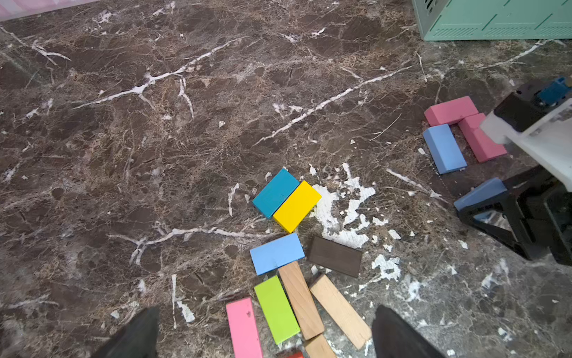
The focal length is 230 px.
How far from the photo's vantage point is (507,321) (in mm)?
288

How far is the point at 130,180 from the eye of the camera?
0.30 meters

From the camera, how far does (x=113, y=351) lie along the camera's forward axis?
0.06 meters

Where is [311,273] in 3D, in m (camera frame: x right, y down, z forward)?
(0.029, 0.107, 0.286)

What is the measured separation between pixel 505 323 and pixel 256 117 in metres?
0.39

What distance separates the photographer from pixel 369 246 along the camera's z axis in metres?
0.30

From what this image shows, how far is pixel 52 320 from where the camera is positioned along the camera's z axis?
247mm

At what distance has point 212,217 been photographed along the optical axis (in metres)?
0.30

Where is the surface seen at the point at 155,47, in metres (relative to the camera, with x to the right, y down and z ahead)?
(-0.217, -0.203, 0.376)

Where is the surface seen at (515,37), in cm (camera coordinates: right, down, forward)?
(36.5, -21.1, 41.8)

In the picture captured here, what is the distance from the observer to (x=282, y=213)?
0.29 meters

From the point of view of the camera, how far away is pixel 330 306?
263mm

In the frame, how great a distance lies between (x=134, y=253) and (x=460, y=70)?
1.759 ft

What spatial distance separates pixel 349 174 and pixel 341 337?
0.19 metres

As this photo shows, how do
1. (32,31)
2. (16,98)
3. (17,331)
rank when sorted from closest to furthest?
(17,331) → (16,98) → (32,31)

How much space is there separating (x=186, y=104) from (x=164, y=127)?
4.7cm

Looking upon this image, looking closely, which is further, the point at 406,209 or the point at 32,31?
the point at 32,31

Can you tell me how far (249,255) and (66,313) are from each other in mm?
223

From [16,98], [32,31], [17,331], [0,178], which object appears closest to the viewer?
[17,331]

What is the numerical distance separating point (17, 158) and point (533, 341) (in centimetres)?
69.0

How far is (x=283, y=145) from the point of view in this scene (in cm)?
33.7

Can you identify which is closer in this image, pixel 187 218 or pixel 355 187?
pixel 187 218

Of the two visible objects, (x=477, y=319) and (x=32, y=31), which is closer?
(x=477, y=319)
